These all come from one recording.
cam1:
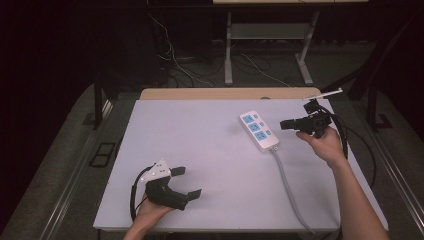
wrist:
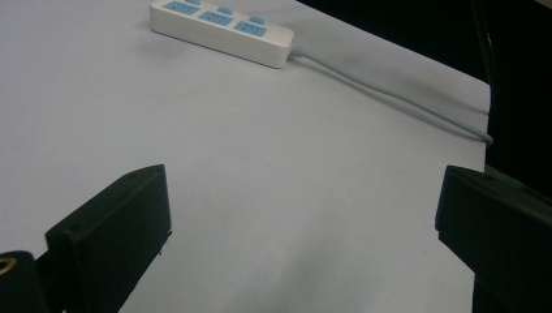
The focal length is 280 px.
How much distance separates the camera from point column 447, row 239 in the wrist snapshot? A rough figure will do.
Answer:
Its depth is about 3 in.
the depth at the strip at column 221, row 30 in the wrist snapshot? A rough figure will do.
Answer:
Close to 12 in.
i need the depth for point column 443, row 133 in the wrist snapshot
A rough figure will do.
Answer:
The camera is 12 in from point column 443, row 133 in the wrist snapshot.
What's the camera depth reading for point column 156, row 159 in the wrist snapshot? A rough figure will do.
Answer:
It's 8 in away.
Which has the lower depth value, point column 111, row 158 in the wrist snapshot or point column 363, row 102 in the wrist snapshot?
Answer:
Point column 111, row 158 in the wrist snapshot is nearer the lens.
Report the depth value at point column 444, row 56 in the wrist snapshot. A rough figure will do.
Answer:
That's 23 in.
